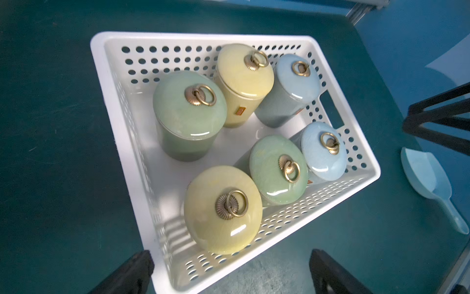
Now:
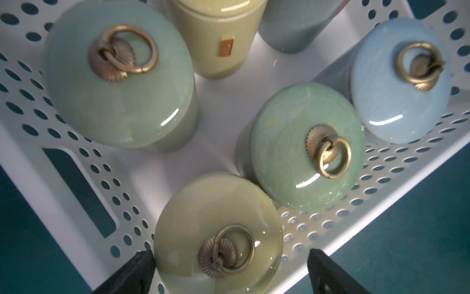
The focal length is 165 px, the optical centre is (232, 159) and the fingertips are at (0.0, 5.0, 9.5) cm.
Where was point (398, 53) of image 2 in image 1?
[321, 135]
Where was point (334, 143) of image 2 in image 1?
[292, 163]
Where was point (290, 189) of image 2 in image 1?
[269, 183]
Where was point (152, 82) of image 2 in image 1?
[209, 111]
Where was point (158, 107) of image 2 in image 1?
[207, 123]
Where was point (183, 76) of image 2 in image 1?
[223, 114]
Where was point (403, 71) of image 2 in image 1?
[323, 143]
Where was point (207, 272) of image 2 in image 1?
[220, 214]
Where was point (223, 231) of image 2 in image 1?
[232, 192]
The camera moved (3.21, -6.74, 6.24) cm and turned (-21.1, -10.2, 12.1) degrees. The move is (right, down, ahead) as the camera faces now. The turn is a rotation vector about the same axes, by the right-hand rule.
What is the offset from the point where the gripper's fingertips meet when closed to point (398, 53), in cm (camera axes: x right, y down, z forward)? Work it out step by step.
Same point in image 1: (321, 135)
Lens distortion: small
Without the rotation = (321, 135) rotated by (21.1, 10.2, -12.1) degrees = (367, 28)
Disparity in x = 367 - 398 = -31 px
Pixels from centre = 367 - 232 = 135 px
Depth = (focal length × move right - pixels from centre × move ahead) / disparity = (165 × 3.21 - 135 × 6.24) / (-31) = (529.65 - 842.4) / (-31) = -312.75 / (-31) = 10.1 cm
Right of the camera ≈ 10.2 cm
Down from the camera ≈ -6.1 cm
From the fingertips = (right, down, depth) - fingertips = (10.2, -6.1, 10.1) - (0.0, 5.0, 9.5) = (10.2, -11.1, 0.6) cm
Would closing now pinch that exact spot? no
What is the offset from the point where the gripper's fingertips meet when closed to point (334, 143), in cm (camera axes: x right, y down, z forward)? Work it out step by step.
Same point in image 1: (292, 163)
Lens distortion: small
Without the rotation = (292, 163) rotated by (21.1, 10.2, -12.1) degrees = (327, 79)
Disparity in y = 79 - 143 = -64 px
Pixels from centre = 79 - 159 = -80 px
Depth = (focal length × move down - pixels from centre × move ahead) / disparity = (165 × (-6.74) - (-80) × 6.24) / (-64) = (-1112.1 - (-499.2)) / (-64) = -612.9 / (-64) = 9.6 cm
Right of the camera = (x - centre x) × depth / focal length = (334 - 232) × 9.6 / 165 = 5.9 cm
Down from the camera = (y - centre y) × depth / focal length = (143 - 159) × 9.6 / 165 = -0.9 cm
From the fingertips = (right, down, depth) - fingertips = (5.9, -0.9, 9.6) - (0.0, 5.0, 9.5) = (5.9, -5.9, 0.1) cm
Would closing now pinch that exact spot? no
